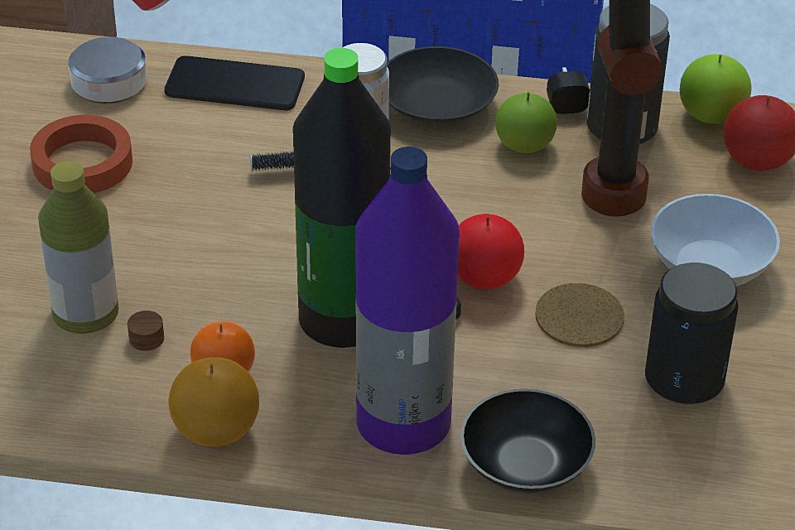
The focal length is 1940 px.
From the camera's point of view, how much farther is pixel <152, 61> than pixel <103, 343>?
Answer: roughly 0.34 m
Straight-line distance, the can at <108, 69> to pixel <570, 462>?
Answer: roughly 0.73 m
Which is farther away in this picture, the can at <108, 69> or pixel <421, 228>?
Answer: the can at <108, 69>
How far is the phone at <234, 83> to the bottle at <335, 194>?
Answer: roughly 0.47 m
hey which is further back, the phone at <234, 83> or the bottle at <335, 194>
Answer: the phone
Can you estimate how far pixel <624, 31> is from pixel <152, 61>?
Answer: roughly 0.60 m
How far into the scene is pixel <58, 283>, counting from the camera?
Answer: roughly 1.84 m
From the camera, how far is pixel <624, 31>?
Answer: roughly 1.87 m
